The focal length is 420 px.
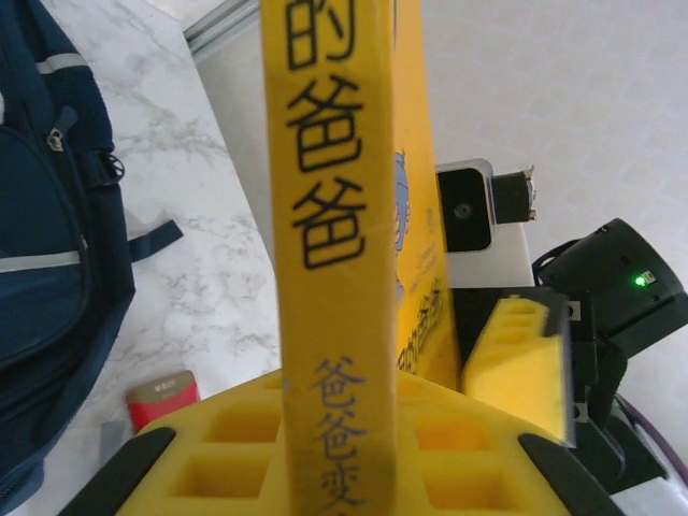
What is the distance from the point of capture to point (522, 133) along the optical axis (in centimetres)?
57.9

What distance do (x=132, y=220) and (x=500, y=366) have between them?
16.76 inches

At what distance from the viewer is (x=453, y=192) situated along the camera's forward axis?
0.667 feet

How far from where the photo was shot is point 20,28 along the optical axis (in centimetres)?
34.2

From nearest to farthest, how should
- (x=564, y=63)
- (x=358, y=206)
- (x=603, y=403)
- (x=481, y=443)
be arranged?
1. (x=358, y=206)
2. (x=481, y=443)
3. (x=603, y=403)
4. (x=564, y=63)

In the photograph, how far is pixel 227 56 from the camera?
727 mm

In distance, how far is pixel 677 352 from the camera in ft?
1.835

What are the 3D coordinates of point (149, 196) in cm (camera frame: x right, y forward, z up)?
(-22.3, 48.5, 6.9)

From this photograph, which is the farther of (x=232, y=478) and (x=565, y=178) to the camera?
(x=565, y=178)

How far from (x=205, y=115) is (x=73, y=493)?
527 mm

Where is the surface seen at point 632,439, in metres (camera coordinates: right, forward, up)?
(0.176, 0.253, -0.111)

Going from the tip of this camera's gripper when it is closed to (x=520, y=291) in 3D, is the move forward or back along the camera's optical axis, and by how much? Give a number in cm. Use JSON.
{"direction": "forward", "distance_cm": 9.3}

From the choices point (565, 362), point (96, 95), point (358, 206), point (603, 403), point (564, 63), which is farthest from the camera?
point (564, 63)

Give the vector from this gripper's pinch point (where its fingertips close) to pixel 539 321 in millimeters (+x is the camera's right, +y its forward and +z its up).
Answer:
(70, 57, 6)

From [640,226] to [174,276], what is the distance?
0.587m

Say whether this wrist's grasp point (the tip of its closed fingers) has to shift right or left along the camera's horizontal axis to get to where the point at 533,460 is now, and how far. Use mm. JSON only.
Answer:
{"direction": "right", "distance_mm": 26}

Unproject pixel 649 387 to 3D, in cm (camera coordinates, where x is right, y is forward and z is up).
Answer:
(42.4, 57.4, -18.1)

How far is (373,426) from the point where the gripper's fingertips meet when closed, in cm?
5.1

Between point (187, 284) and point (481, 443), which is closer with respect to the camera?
point (481, 443)

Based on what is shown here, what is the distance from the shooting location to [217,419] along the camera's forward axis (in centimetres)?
7.0

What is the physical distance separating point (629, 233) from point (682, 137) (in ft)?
1.345

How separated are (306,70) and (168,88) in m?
0.640

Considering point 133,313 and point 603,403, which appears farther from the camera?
point 133,313

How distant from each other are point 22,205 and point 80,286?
6.2 centimetres

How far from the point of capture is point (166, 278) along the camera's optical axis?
462 mm

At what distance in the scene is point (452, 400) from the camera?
74 mm

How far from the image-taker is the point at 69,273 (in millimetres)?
278
